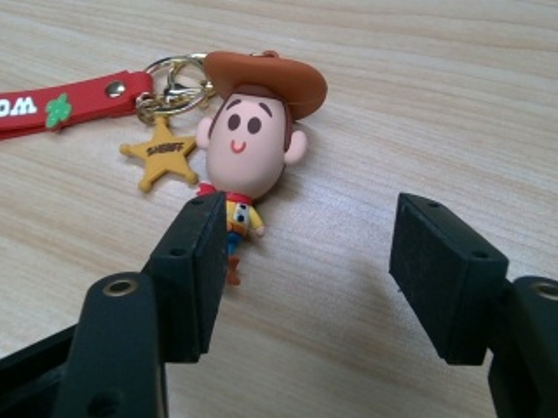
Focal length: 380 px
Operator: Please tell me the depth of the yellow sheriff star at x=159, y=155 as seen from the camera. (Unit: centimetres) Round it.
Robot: About 13 centimetres.
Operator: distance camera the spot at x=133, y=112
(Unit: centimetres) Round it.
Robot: About 14 centimetres.
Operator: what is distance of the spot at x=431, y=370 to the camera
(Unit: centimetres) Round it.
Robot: About 10 centimetres.
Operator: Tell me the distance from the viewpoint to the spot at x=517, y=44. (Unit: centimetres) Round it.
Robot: About 16 centimetres.
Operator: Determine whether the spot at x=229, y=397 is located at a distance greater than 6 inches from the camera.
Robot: No.
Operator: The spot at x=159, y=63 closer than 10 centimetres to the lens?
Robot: No.
